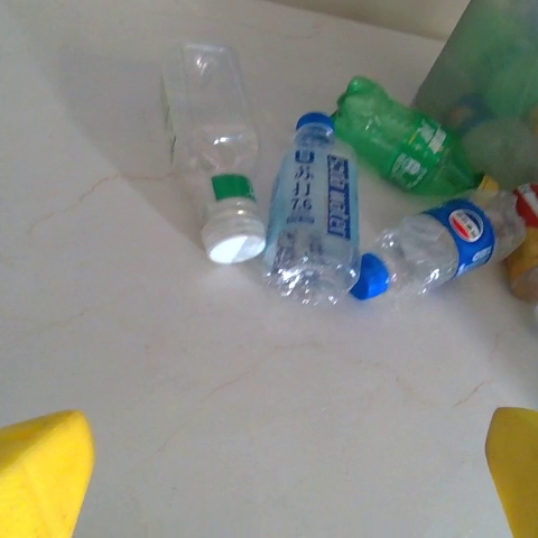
lateral offset of the green bottle at column 409, row 148 from the gripper fingers in centimeters? No need to be exact. Digits only. Use signs: + is right.
Answer: 10
pointing line of jaws within 2 cm of the blue-labelled bottle at column 312, row 260
Answer: no
How far forward, along the gripper's axis, is the blue-labelled bottle at column 312, row 260 from the tips of the jaws in centimeters? No need to be exact. Digits only.
Answer: 17
How far to go forward till I'm level with the green bottle at column 409, row 148 in centimeters? No need to be exact. Digits only.
Answer: 30
